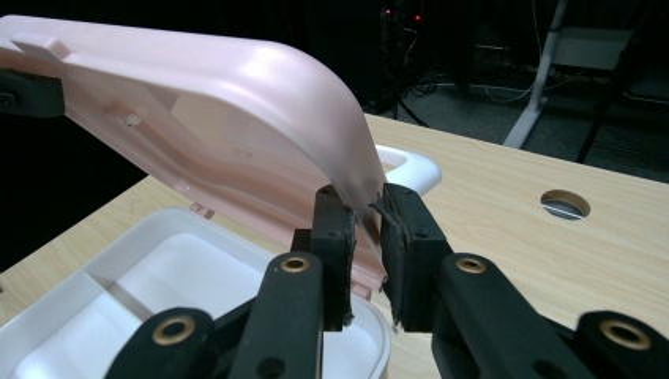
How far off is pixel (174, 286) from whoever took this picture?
25.2 cm or so.

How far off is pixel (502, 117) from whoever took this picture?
164.3 cm or so.

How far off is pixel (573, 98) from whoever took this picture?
164.9 cm or so.

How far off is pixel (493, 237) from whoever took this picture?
37.3 cm or so.

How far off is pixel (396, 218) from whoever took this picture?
8.8 cm or so.

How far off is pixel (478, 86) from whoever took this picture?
186.3 cm or so.

